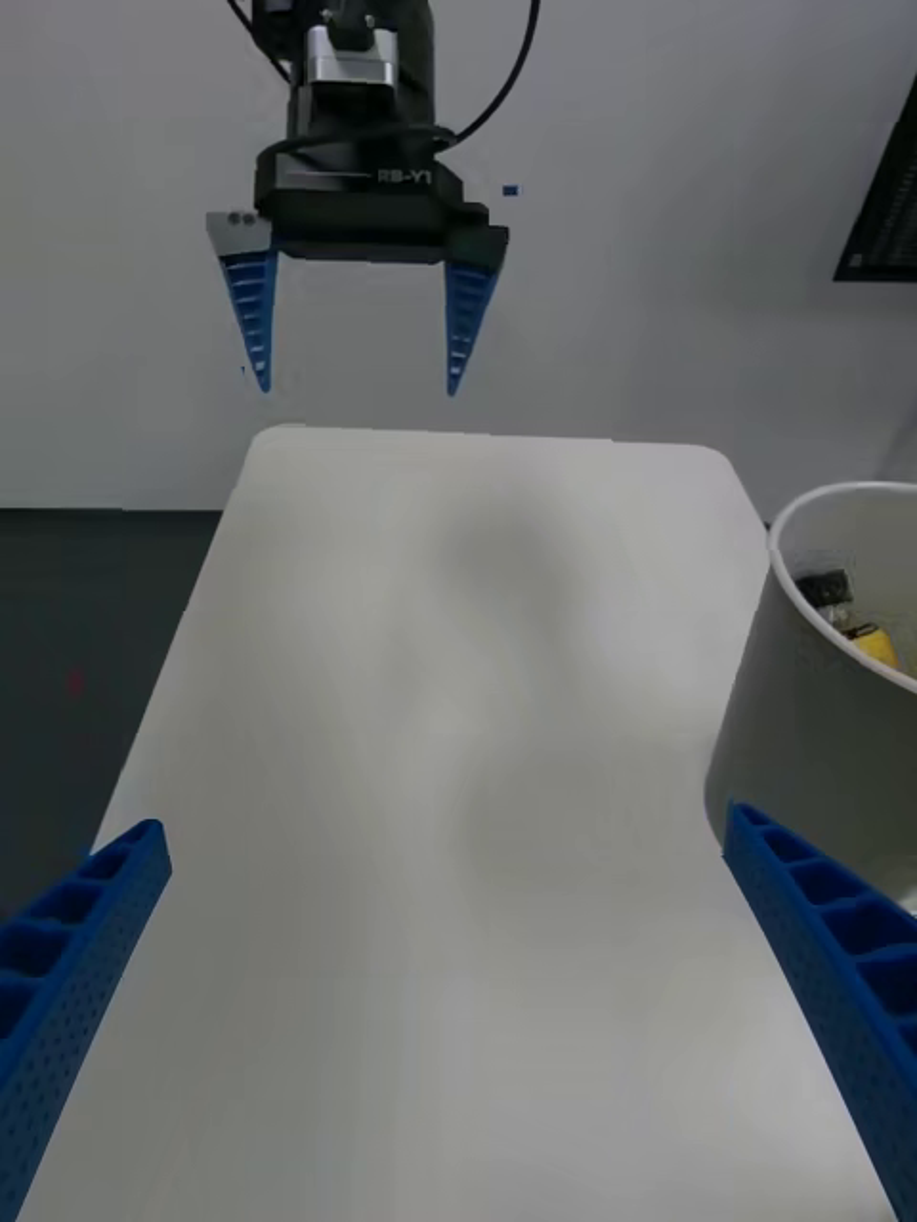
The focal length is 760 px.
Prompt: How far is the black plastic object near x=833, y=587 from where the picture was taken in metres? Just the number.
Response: 0.492

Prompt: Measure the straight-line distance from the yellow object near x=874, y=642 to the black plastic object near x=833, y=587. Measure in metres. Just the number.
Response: 0.043

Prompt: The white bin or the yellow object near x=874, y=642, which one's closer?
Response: white bin

